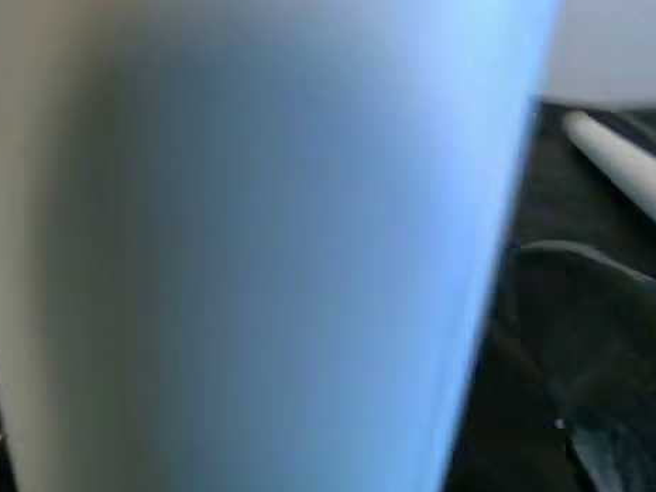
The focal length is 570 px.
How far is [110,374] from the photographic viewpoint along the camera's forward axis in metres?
0.047

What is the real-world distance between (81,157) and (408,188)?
0.025 meters

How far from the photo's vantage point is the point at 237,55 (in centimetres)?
3.8

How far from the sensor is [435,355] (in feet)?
0.180

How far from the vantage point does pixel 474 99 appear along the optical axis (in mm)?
49

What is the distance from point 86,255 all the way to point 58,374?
0.012m

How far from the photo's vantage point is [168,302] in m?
0.044

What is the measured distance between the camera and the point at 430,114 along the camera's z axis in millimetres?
45

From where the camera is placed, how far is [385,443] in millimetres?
53

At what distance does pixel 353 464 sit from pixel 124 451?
0.020m

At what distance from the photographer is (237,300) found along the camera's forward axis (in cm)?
4.4

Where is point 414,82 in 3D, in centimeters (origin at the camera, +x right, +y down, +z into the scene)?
(0.6, -1.2, 4.3)

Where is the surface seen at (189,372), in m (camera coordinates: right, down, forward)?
(-0.011, 0.010, 0.046)

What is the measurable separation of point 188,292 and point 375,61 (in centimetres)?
2.2

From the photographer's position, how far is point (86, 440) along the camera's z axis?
0.164 ft

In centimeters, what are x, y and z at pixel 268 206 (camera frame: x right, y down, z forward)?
(-0.4, -0.3, 4.2)
